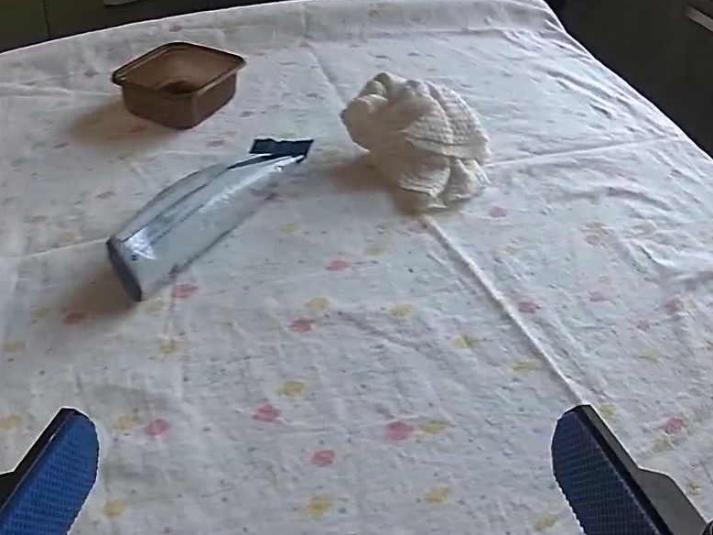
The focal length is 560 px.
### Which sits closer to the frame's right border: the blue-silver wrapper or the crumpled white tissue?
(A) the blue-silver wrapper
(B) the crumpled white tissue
(B)

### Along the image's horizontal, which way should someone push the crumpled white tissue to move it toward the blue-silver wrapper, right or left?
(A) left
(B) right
(A)

